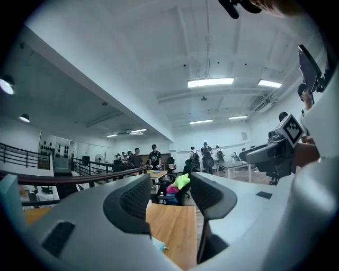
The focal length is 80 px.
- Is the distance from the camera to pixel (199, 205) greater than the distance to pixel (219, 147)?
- no
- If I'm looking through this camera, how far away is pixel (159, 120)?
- approx. 3.12m
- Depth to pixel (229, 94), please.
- approx. 2.58m
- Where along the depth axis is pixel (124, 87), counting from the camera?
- approx. 1.34m
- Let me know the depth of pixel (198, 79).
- approx. 1.58m
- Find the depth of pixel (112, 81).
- approx. 1.01m
